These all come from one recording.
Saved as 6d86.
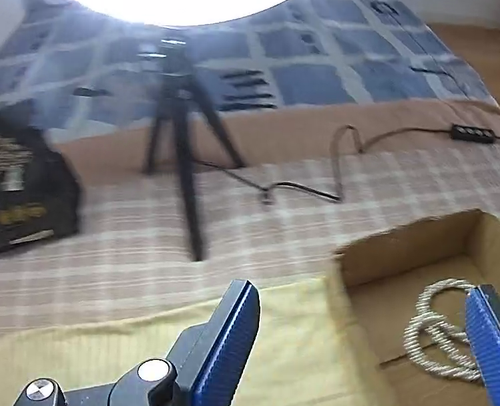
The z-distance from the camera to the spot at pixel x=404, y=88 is 622 mm.
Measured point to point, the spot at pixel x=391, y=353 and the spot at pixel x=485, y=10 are 1862 mm apart.
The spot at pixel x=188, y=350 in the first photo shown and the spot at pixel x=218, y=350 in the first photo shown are 7 mm apart.
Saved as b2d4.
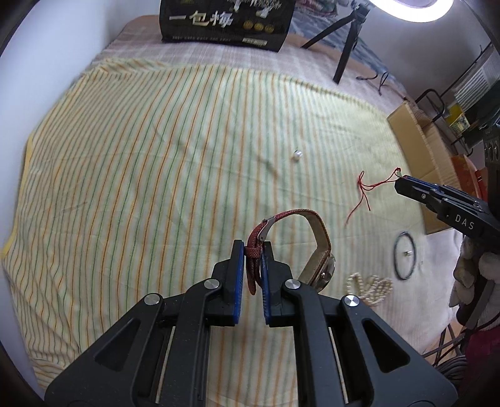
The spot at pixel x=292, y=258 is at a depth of 167 mm.
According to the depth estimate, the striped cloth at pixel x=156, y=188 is 156 mm from the camera.
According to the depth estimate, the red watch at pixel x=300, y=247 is 173 mm from the camera.
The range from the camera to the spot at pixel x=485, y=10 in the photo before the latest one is 1536 mm.
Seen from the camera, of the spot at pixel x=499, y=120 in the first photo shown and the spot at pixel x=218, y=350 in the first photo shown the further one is the spot at pixel x=499, y=120 in the first photo shown.
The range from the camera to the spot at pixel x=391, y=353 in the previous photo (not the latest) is 315 mm.
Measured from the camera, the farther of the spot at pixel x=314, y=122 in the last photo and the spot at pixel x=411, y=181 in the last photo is the spot at pixel x=314, y=122 in the last photo.
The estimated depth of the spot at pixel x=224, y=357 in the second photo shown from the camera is 122 mm.
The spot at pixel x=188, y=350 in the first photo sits 92 mm from the camera.
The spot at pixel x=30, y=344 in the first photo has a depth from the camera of 332 mm.
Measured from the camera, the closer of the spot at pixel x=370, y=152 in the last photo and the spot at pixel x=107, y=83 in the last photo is the spot at pixel x=107, y=83 in the last photo.
